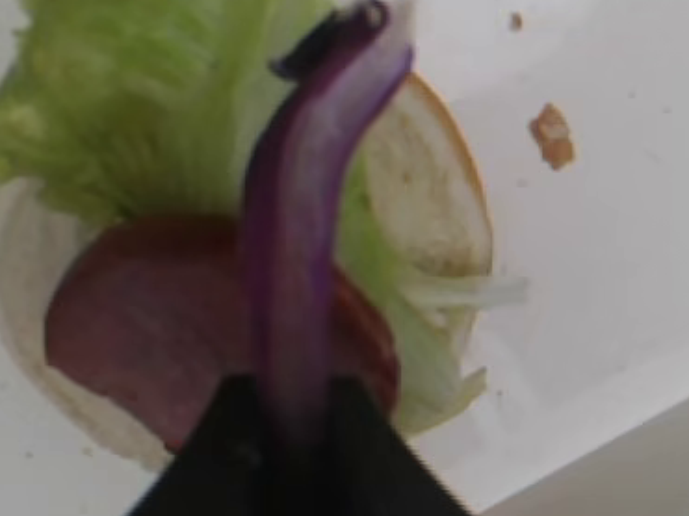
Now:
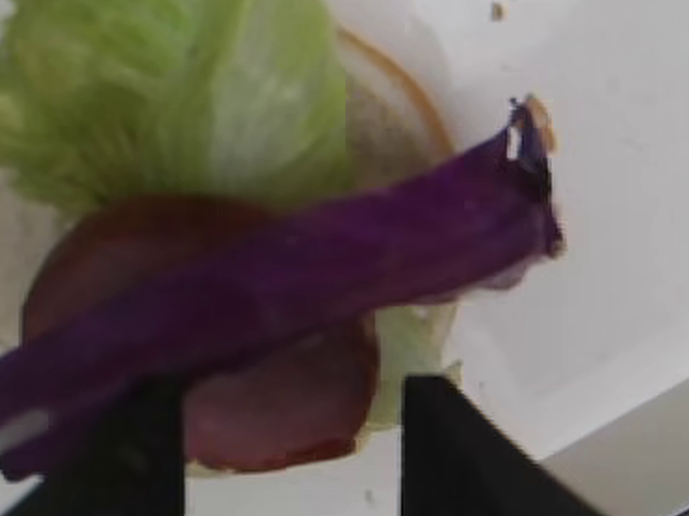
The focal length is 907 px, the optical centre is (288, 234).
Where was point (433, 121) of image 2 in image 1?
[452, 131]
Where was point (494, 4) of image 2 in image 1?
[513, 15]
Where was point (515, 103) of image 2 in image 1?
[534, 113]
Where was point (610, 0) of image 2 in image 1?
[628, 11]
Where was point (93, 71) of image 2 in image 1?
[115, 82]
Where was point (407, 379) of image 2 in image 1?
on the gripper
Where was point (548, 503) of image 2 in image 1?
on the gripper
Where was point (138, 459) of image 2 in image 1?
on the gripper
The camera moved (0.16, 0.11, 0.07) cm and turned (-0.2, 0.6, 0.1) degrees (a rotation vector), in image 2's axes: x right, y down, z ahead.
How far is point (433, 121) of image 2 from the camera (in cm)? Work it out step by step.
Same point in image 1: (452, 131)
Lens distortion: small
With the camera's turn undone = (452, 131) rotated by (0.2, -0.6, -0.1) degrees = (442, 128)
Shift in x = 442 - 433 = 9 px, too small to triangulate
Estimated depth ≈ 16.4 cm
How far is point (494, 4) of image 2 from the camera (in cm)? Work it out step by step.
Same point in image 1: (513, 15)
Lens distortion: small
With the camera's turn undone = (513, 15) rotated by (0.2, -0.6, -0.1) degrees = (503, 12)
Shift in x = 503 - 494 = 9 px, too small to triangulate
Estimated depth ≈ 16.5 cm
